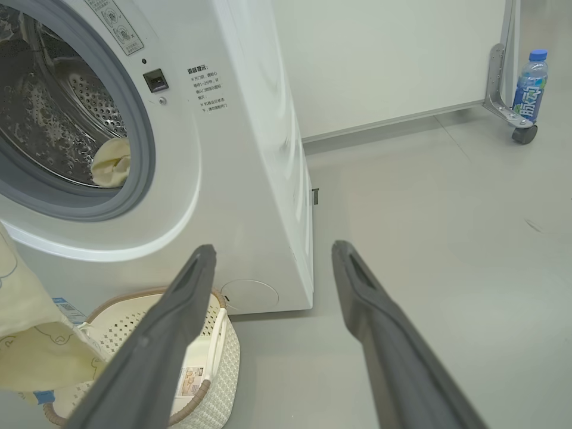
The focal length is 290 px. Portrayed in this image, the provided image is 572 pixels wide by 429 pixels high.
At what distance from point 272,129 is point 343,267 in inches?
14.44

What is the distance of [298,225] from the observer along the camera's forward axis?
55.9 cm

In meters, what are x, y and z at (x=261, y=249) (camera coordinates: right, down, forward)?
(-0.038, 0.056, 0.469)

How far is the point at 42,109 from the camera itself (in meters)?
0.583

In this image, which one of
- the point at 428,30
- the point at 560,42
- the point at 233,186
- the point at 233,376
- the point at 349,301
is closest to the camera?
the point at 349,301

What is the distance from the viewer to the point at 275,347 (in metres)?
0.558

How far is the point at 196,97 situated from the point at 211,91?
19 millimetres

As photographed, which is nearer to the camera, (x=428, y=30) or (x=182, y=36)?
(x=182, y=36)

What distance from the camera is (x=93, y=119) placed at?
65.2 cm

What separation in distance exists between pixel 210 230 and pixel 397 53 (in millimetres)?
802

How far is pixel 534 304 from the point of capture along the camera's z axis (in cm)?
50.9

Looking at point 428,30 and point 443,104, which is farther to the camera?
point 443,104

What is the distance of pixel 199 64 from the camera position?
30.9cm

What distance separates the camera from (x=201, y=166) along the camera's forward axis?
37.9 cm

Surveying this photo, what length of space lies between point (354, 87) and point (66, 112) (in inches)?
31.00

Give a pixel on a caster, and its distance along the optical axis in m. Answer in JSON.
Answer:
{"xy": [524, 134], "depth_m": 0.852}

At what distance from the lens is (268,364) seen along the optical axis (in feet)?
1.750

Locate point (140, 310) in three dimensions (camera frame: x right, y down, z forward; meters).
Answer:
(-0.290, 0.191, 0.568)
